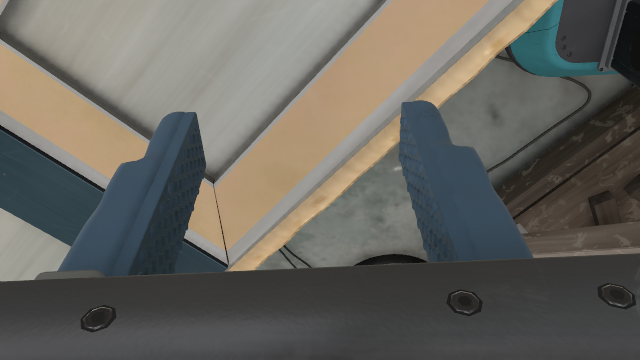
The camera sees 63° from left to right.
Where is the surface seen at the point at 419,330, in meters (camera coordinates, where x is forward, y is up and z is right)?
(0.067, -0.020, 0.013)

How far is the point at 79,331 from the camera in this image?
0.229ft

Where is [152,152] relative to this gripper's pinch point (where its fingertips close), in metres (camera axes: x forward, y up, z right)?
(-0.026, -0.007, -0.038)

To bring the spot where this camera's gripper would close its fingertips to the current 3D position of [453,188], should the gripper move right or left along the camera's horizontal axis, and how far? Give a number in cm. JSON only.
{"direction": "right", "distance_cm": 3.6}

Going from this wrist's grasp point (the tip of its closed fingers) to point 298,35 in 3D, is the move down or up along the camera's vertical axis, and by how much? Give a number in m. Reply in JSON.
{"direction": "up", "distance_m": 0.069}

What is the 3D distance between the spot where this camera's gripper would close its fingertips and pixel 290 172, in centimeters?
17.7

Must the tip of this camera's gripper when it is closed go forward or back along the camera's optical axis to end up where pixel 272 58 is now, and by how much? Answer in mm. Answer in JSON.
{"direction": "forward", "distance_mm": 143}

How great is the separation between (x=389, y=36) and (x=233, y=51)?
0.297 ft

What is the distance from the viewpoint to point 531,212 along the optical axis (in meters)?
1.274

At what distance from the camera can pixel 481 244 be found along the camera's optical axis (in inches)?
3.91

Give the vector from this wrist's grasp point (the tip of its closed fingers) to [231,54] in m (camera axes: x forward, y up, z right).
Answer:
(0.141, 0.059, -0.046)

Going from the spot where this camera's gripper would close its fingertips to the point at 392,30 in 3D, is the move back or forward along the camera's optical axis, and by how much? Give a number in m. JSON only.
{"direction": "forward", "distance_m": 0.126}

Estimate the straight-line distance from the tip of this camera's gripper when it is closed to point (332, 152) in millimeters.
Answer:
169

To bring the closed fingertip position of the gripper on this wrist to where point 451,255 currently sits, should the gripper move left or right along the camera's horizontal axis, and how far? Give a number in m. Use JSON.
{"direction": "right", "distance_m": 0.032}

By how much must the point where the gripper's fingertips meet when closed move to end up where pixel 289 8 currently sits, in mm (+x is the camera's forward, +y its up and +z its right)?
(127, 82, -11)

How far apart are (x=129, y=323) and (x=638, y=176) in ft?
4.526

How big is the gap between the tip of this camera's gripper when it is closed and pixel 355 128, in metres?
0.163

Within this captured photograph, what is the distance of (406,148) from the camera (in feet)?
0.484

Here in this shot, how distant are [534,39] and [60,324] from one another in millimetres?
933

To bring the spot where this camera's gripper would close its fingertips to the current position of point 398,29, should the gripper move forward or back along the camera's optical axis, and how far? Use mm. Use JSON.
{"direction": "forward", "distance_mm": 126}
